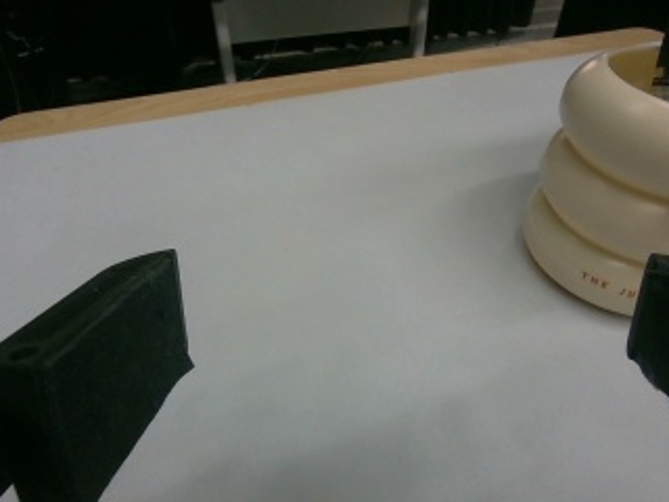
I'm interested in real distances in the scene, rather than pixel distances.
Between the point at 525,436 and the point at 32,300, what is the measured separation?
229mm

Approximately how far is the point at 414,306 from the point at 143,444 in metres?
0.126

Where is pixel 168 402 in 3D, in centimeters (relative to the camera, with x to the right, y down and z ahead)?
(-6.5, 6.0, 18.3)

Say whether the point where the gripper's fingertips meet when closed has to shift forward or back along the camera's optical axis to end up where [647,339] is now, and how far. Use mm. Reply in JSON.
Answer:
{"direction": "back", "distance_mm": 37}

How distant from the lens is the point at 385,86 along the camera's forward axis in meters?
0.406

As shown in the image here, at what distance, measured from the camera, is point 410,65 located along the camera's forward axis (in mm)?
501

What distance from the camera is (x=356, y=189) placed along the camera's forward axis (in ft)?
0.949

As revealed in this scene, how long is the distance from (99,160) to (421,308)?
0.242m

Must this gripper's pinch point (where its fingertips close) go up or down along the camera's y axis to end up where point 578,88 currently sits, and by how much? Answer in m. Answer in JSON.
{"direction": "up", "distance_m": 0.076}

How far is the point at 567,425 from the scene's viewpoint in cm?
17.1

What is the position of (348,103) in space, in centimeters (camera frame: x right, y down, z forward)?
(1.2, -12.4, 38.2)

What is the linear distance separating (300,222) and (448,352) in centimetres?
11.5

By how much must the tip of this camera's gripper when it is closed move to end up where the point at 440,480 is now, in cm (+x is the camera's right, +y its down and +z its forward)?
(2.0, 7.4, 4.6)

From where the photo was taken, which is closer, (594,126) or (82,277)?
(594,126)

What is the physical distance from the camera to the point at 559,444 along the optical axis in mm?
166

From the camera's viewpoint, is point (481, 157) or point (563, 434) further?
point (481, 157)

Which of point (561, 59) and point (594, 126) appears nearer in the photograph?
point (594, 126)

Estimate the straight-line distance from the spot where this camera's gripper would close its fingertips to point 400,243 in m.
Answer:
0.140

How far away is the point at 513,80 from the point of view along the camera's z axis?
0.421 meters

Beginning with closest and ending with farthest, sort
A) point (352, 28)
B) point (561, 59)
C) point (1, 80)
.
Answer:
1. point (561, 59)
2. point (1, 80)
3. point (352, 28)

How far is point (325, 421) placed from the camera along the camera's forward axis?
6.92 inches

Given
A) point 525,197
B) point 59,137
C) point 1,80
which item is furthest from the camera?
point 1,80

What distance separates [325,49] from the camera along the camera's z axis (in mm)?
2099

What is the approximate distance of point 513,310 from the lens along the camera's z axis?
214 mm

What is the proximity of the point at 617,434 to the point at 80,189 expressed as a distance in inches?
12.36

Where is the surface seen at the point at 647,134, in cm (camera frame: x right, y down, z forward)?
(11.4, -4.2, 15.7)

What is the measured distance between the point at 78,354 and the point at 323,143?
0.936ft
